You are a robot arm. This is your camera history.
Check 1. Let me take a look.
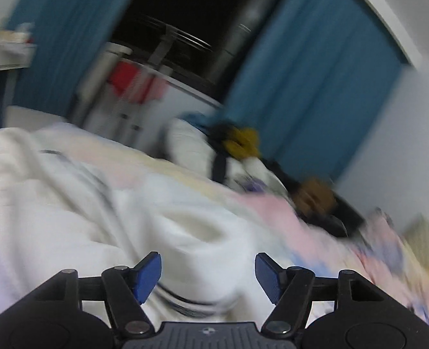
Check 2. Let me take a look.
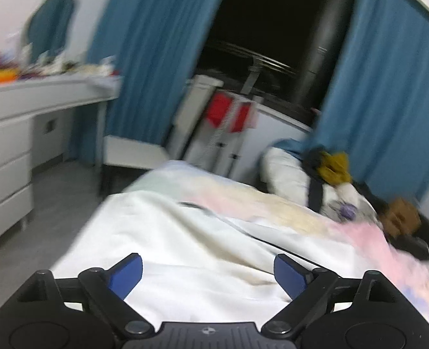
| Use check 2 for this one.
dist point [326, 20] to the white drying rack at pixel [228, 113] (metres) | 1.27 |
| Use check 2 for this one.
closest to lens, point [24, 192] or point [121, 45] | point [24, 192] |
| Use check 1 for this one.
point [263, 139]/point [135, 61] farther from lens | point [263, 139] |
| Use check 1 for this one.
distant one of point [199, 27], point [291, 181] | point [291, 181] |
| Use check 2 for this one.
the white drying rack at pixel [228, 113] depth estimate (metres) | 1.54 |
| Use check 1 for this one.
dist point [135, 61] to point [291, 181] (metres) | 1.62 |
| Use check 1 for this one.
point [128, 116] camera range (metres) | 1.61 |
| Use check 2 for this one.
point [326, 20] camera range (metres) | 1.58 |
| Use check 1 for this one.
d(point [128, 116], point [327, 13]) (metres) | 1.85 |
